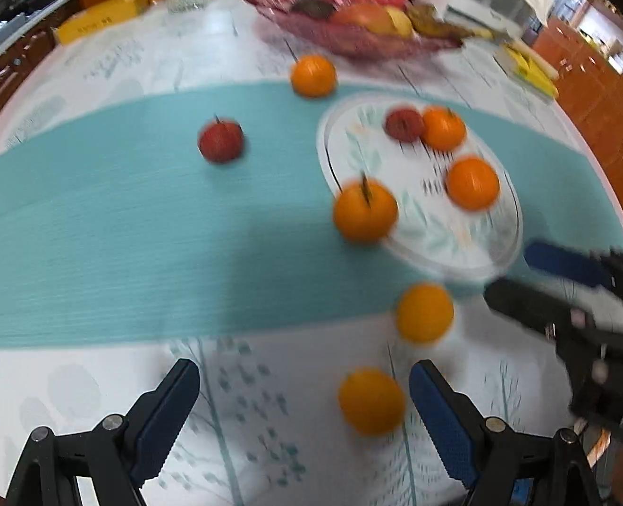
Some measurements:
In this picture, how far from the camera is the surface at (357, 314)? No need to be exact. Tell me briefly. Roughly 163 millimeters from the viewpoint.
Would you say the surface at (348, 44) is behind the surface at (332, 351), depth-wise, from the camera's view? yes
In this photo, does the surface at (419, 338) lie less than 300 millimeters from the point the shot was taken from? yes
